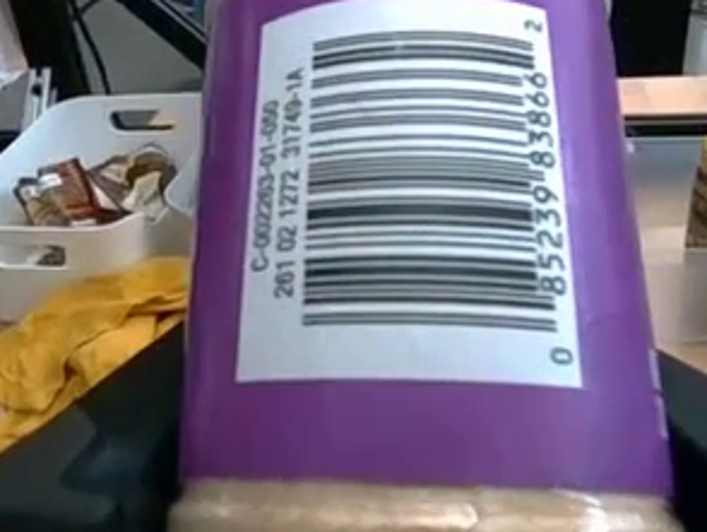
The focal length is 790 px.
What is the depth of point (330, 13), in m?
0.07
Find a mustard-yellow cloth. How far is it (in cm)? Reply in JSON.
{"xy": [22, 374], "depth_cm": 41.7}
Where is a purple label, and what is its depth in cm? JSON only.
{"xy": [419, 352], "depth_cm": 5.6}
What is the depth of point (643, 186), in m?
0.55
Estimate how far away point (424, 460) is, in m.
0.05
